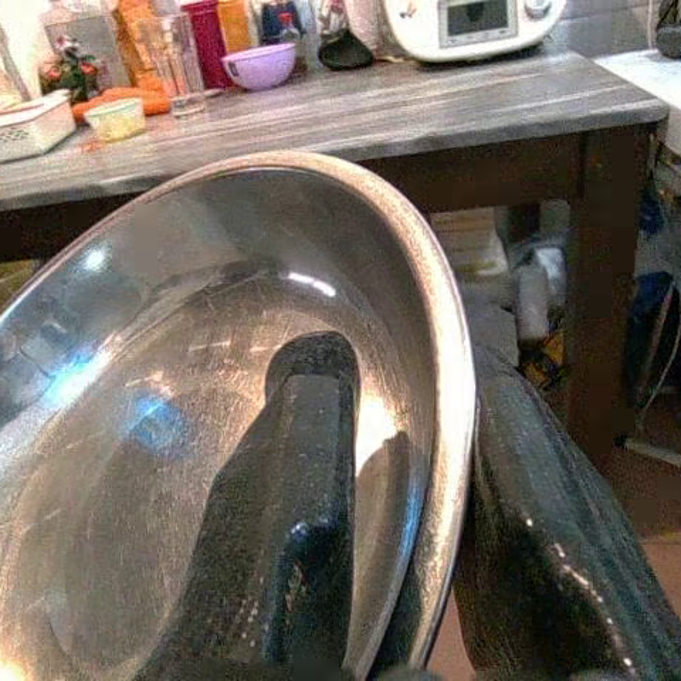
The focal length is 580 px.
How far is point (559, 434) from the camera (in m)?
0.072
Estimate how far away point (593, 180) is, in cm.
60.5
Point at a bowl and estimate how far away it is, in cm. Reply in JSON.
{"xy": [264, 67], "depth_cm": 101.0}
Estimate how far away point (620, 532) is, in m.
0.062
